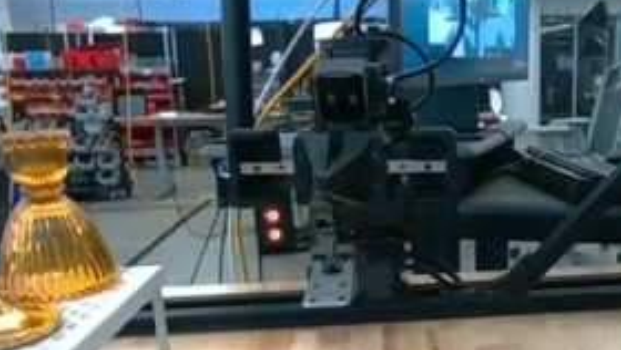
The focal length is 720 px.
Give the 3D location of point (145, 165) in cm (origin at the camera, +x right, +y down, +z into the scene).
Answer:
(-97.5, -4.4, 466.5)

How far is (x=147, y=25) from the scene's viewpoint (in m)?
4.68

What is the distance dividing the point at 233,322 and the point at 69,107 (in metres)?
4.12

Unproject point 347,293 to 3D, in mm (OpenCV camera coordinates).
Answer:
(43, 136, 821)

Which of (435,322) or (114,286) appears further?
(435,322)

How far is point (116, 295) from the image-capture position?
452 mm

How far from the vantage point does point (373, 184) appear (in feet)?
2.49

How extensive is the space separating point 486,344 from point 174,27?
423.6 centimetres

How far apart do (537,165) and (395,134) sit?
0.56 meters

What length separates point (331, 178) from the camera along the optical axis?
0.75 meters

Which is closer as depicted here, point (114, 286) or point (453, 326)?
point (114, 286)

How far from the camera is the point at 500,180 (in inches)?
49.01

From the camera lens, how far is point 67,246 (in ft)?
1.50

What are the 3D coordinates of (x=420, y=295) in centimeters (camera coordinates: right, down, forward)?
(12.6, 13.8, 81.0)

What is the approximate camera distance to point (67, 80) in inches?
183.71

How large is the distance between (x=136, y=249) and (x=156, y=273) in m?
2.98

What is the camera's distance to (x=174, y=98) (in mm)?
4731

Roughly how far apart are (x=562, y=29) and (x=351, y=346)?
152.37 inches

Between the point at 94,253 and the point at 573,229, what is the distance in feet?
1.81

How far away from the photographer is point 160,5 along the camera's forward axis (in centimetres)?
474.7
